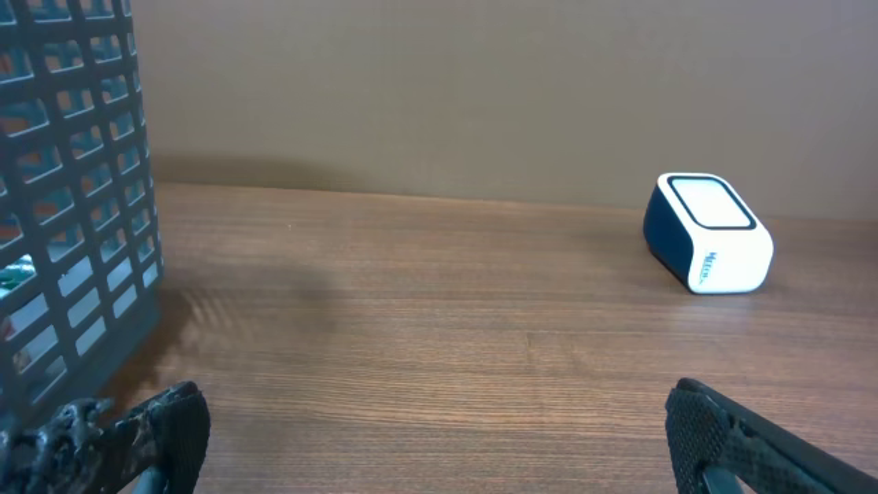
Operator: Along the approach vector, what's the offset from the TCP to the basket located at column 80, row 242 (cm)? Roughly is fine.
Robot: 16
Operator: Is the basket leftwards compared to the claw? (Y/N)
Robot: Y
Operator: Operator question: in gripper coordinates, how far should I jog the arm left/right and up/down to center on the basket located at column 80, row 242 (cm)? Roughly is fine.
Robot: 21 to the left, 4 down
